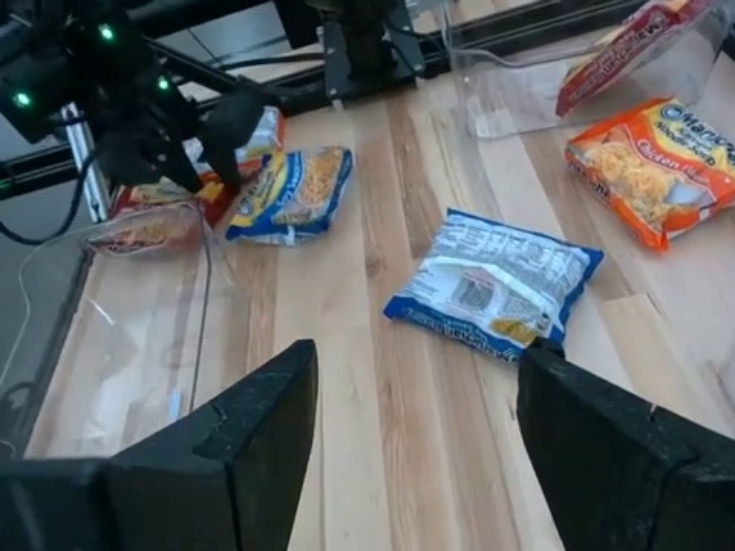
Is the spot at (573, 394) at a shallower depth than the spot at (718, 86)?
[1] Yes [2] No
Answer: 1
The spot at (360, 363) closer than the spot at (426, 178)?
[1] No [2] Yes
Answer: 2
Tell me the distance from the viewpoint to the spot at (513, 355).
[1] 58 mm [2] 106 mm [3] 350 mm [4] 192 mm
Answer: 3
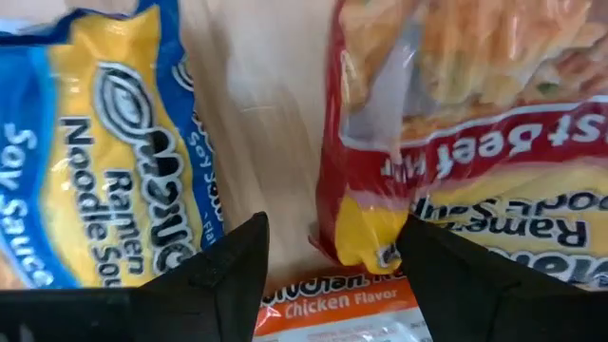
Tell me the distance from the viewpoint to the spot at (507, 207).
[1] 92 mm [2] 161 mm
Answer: 1
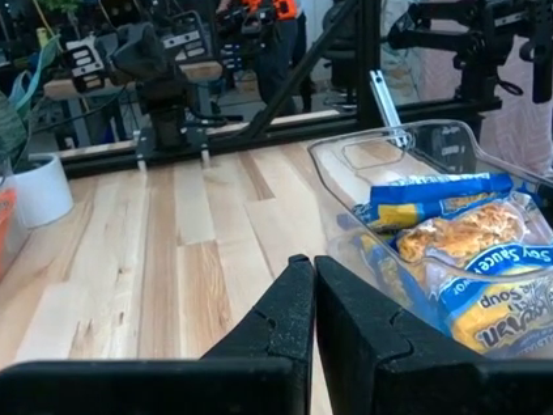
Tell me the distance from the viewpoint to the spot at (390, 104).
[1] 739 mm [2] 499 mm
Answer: 1
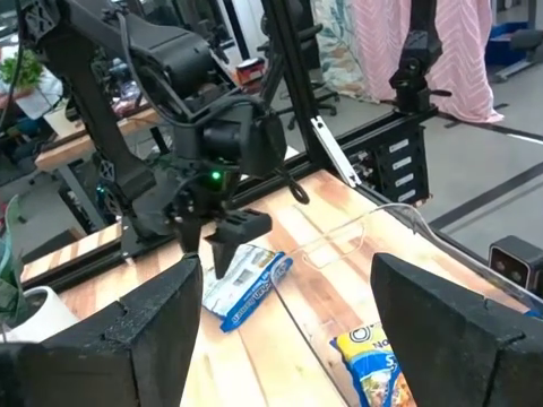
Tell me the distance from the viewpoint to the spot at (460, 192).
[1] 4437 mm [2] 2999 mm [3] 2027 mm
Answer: 3
